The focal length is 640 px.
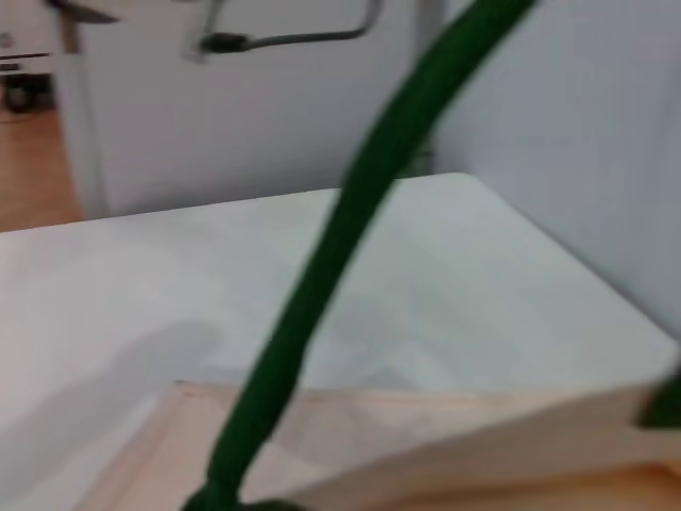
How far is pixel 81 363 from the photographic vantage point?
493 mm

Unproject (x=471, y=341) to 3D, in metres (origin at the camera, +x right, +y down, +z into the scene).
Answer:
(0.098, 0.066, 0.509)

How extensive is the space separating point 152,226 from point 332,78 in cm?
28.5

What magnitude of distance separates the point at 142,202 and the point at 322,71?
27.2 cm

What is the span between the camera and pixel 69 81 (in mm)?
693

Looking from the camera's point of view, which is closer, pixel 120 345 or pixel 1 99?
pixel 120 345

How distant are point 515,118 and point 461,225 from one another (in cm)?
14.6

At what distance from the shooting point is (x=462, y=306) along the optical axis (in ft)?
1.81

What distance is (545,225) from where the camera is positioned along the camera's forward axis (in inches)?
26.93

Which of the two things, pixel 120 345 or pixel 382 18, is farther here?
pixel 382 18

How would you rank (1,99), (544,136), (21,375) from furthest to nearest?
1. (1,99)
2. (544,136)
3. (21,375)

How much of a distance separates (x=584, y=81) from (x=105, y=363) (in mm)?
473

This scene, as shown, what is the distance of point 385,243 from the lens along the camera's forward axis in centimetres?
64.9

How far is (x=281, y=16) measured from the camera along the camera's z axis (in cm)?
74.1

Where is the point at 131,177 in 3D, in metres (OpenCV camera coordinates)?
(-0.256, -0.094, 0.767)

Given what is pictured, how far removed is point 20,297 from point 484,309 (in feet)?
1.33

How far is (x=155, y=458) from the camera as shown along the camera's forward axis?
0.41 meters

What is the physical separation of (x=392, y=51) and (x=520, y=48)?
17.6 centimetres

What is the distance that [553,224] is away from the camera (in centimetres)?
67.3

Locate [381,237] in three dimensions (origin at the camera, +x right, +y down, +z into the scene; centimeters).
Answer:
(3.4, -2.0, 65.7)

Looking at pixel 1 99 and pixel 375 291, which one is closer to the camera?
pixel 375 291

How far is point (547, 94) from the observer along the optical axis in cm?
65.2

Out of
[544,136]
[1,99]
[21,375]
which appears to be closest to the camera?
[21,375]
